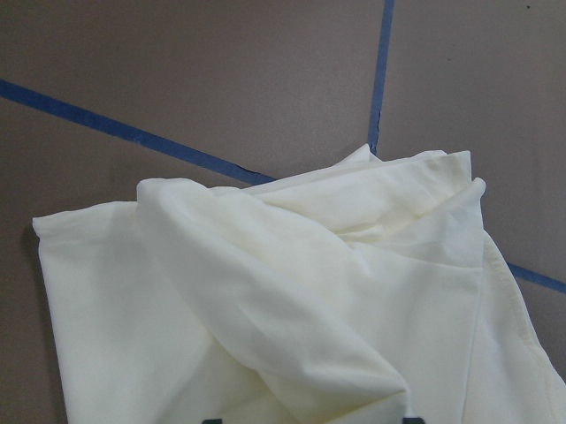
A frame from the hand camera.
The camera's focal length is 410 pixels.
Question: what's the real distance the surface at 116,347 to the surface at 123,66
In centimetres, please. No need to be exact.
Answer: 17 centimetres

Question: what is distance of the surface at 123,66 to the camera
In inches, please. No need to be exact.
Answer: 10 inches

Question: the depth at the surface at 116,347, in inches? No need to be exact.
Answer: 8 inches

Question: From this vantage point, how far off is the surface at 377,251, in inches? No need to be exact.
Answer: 11 inches

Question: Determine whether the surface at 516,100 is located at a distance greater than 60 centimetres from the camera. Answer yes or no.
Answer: no

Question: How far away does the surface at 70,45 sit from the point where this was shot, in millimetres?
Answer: 251 millimetres

